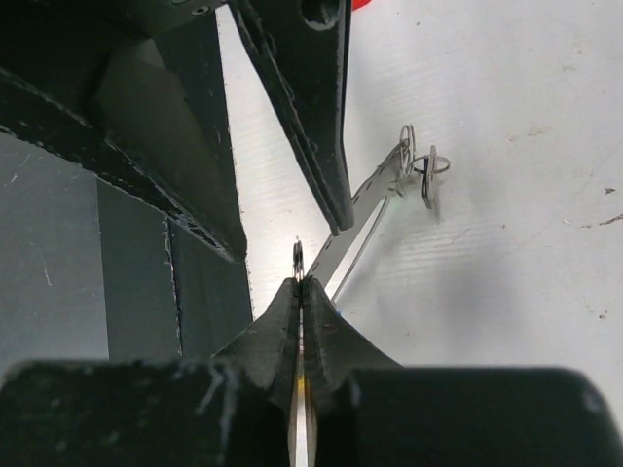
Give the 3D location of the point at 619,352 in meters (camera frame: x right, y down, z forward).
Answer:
(0.170, 0.066, 0.231)

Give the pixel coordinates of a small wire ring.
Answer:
[298,256]

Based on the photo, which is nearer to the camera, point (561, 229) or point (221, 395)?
point (221, 395)

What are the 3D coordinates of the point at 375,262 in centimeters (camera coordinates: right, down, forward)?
(4.2, 1.9, 27.6)

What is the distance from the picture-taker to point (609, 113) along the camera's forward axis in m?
0.245

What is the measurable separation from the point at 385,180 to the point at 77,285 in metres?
0.267

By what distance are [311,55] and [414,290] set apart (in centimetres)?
20.6

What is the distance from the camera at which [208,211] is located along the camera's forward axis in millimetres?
128

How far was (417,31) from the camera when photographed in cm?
28.4

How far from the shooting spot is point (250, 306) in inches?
11.78

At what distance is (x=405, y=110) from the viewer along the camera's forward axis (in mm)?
280

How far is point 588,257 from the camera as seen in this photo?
0.240m

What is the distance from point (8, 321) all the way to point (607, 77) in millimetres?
489

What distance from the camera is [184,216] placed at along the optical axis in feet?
0.386

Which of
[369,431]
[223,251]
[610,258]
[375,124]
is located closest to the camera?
[369,431]

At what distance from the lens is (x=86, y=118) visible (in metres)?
0.085

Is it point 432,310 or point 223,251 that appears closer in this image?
point 223,251

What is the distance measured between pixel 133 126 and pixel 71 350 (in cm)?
31.2
